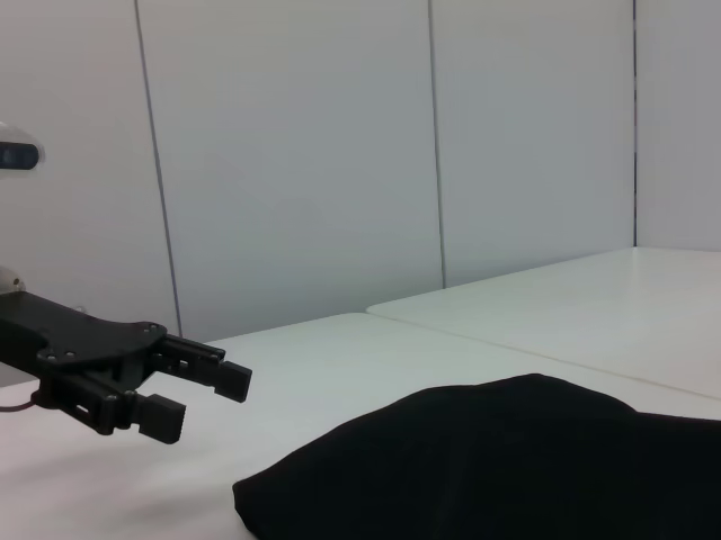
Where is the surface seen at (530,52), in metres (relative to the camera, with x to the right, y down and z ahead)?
(0.249, -0.338, 1.052)

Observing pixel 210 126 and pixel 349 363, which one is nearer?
pixel 349 363

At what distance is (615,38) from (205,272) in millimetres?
758

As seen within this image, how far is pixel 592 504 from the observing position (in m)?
0.369

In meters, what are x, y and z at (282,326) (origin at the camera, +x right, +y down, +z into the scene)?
(-0.117, 0.075, 0.938)

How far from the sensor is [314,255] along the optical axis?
94.5 cm

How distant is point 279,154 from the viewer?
0.905m

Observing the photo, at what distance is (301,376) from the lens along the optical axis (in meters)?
0.644

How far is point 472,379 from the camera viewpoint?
0.598 m

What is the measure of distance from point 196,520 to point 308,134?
2.016 feet

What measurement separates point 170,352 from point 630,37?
99.3 cm

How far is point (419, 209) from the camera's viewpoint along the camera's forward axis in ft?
3.306

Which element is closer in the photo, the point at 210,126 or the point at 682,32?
the point at 210,126

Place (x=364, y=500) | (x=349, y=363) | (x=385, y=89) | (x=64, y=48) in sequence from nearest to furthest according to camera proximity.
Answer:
(x=364, y=500) < (x=349, y=363) < (x=64, y=48) < (x=385, y=89)

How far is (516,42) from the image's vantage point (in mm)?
1038

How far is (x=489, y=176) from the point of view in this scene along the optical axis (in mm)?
1053

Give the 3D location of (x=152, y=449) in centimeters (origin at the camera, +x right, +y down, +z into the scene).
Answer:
(-15.8, 13.1, 50.7)

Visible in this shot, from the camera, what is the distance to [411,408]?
516 mm

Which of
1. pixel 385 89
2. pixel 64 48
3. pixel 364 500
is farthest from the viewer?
pixel 385 89

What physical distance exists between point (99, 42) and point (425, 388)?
55.4 cm

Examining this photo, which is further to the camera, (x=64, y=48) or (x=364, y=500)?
(x=64, y=48)

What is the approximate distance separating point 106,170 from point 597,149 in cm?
76.5

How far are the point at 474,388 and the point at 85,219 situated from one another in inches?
20.64
